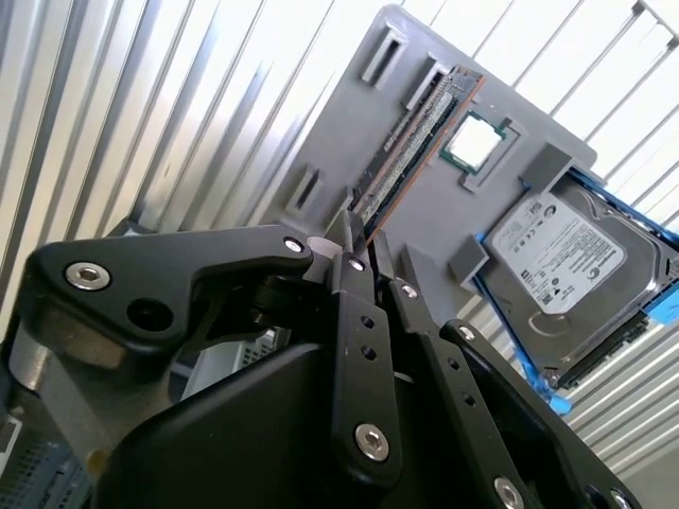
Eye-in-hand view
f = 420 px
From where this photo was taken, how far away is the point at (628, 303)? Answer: 0.225 meters
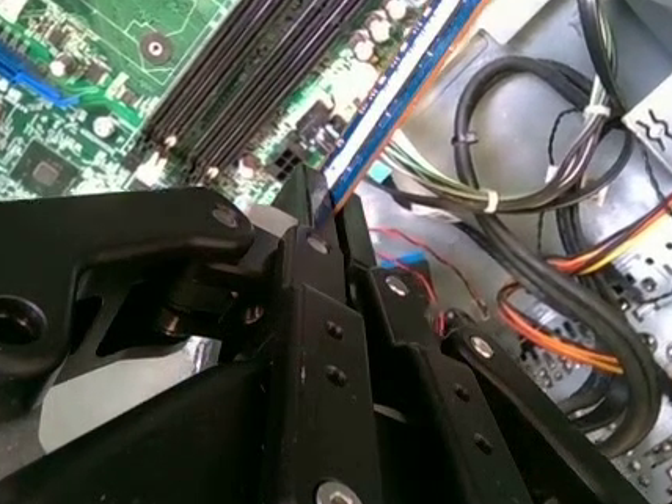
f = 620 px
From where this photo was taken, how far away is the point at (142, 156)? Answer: 0.233 meters
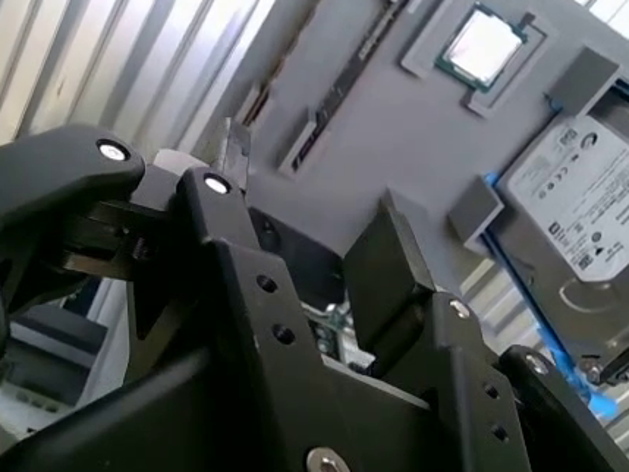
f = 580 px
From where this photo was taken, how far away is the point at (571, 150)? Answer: 0.317 meters
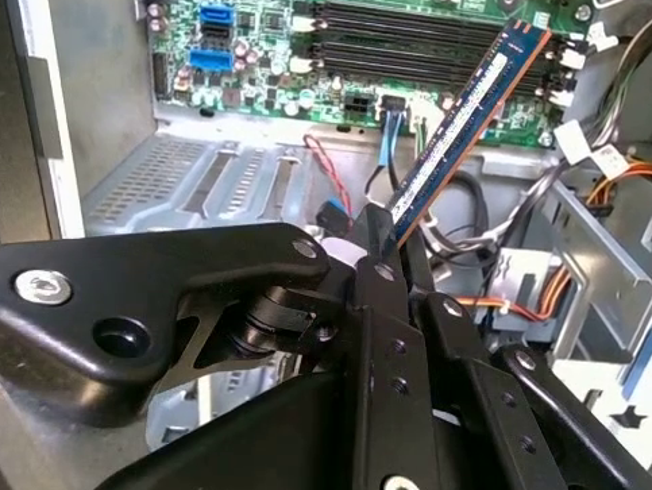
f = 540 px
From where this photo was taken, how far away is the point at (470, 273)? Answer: 0.376 meters
